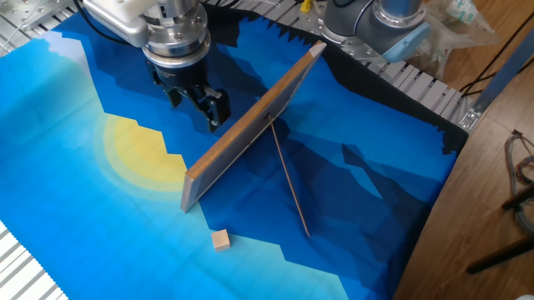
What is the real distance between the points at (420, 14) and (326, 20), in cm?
25.3
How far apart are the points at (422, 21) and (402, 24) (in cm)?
4.9
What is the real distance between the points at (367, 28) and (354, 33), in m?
0.052
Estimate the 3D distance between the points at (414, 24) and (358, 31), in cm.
13.8
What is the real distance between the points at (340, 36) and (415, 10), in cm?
23.0
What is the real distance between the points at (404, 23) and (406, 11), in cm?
3.3
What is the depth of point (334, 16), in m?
0.954
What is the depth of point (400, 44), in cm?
85.0
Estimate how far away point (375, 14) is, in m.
0.844
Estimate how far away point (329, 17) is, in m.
0.975
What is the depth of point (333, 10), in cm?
94.5
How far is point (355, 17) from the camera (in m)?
0.904
